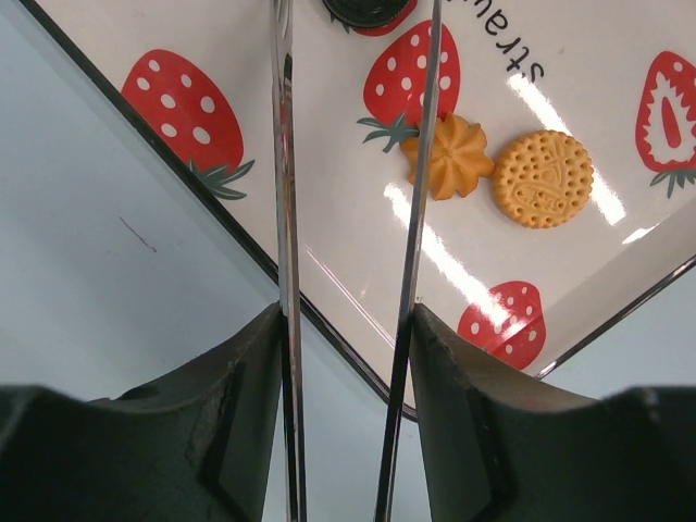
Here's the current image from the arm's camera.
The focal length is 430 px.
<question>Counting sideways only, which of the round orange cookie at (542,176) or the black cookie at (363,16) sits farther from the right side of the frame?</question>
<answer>The black cookie.</answer>
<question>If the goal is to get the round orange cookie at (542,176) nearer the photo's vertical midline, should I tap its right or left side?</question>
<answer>Right.</answer>
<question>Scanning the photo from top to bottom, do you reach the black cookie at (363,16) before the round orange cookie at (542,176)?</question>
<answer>Yes.</answer>
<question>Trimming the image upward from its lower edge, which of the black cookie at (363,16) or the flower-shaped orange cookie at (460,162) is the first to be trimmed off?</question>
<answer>The flower-shaped orange cookie.</answer>
